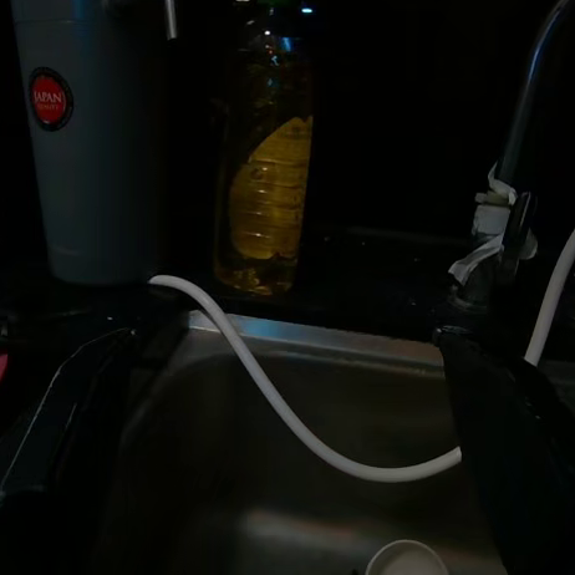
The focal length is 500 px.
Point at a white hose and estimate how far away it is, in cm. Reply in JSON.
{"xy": [425, 469], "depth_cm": 40.1}
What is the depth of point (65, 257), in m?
0.445
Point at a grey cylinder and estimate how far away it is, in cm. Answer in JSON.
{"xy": [90, 59], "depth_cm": 38.0}
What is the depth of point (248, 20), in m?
0.414
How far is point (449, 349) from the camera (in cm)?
10.2
